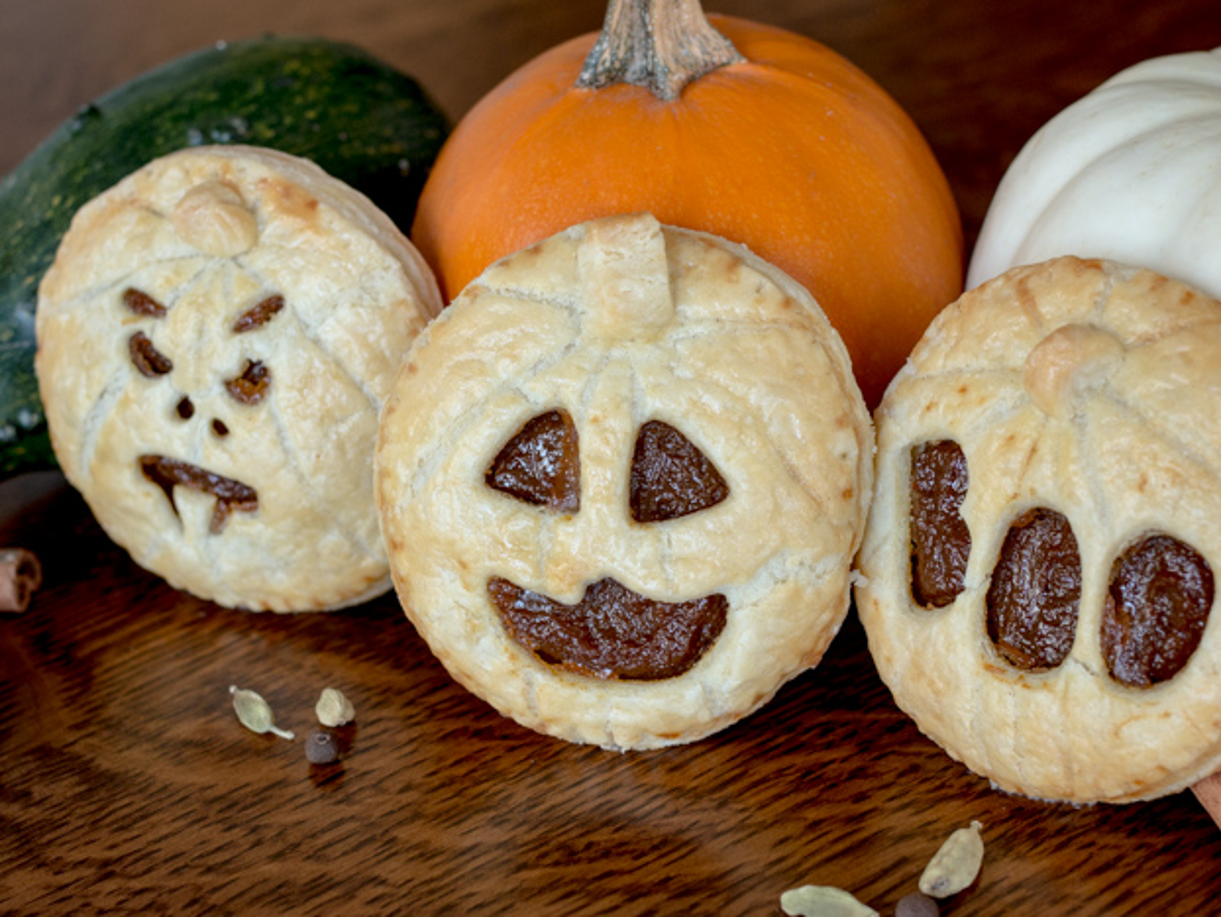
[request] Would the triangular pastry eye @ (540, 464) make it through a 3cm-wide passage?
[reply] yes
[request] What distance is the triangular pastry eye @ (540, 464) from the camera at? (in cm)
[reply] 39.2cm
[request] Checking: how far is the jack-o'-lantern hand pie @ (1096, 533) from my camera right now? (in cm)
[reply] 36.8cm
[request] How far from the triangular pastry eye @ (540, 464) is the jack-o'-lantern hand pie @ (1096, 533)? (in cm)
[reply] 9.9cm
